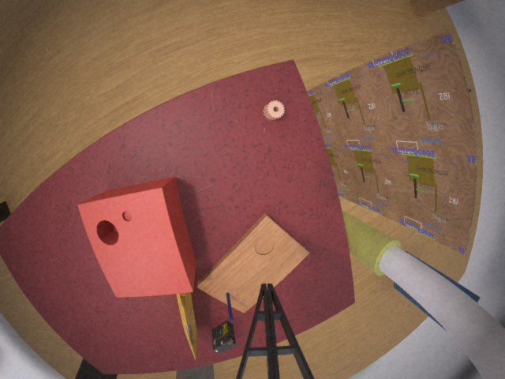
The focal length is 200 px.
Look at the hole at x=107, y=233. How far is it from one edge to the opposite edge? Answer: 3 cm
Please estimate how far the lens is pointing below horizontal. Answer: 74°
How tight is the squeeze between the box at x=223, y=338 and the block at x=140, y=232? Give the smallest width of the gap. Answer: 15 cm
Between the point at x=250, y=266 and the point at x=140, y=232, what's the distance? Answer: 17 cm
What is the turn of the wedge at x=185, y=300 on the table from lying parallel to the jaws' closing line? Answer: 87°
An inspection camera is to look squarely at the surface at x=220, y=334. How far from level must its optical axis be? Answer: 0°
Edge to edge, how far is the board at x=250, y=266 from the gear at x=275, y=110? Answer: 13 cm
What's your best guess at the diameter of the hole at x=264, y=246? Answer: 3 cm
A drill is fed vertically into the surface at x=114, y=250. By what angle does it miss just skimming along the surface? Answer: 90°
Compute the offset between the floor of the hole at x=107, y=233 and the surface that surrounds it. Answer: 4 cm
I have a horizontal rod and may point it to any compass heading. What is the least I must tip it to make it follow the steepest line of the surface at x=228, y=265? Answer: 0°
